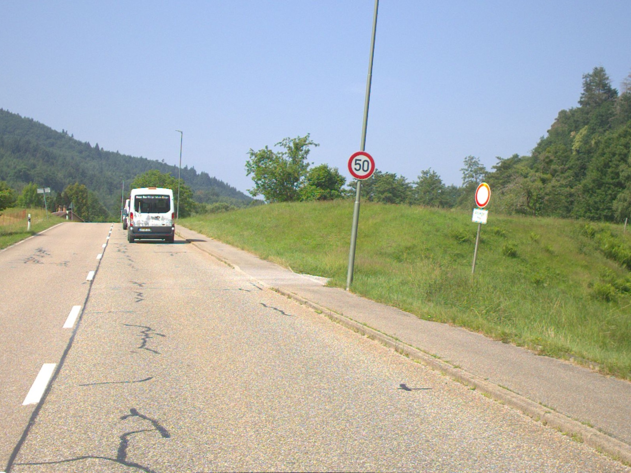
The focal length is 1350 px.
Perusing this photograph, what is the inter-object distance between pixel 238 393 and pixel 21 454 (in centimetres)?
318

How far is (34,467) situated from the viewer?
8222 millimetres

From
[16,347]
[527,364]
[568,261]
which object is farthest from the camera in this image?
[568,261]

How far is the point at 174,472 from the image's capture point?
316 inches

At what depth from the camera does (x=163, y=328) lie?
18.0m

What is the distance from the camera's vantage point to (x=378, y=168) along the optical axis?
28015mm

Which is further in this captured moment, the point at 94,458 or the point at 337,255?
the point at 337,255

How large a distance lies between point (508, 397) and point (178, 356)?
4.61 meters

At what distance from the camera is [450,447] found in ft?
29.6

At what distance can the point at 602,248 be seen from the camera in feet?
217

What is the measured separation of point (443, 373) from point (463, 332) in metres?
4.64

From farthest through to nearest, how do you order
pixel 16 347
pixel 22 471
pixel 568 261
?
pixel 568 261
pixel 16 347
pixel 22 471

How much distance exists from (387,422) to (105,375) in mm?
3786

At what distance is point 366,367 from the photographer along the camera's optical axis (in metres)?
13.7

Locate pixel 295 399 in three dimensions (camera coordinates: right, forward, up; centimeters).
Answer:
(-16, 1126, -135)

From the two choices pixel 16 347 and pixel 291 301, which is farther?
pixel 291 301

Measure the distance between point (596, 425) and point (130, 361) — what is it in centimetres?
596

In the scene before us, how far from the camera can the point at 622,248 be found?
67.0 metres

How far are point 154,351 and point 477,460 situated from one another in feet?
23.2

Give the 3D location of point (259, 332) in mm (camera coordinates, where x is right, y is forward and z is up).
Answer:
(-735, 17748, -1249)

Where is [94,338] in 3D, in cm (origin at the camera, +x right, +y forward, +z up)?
(-270, 1650, -124)

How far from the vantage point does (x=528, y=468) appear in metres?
8.39

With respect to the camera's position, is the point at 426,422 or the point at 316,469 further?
the point at 426,422
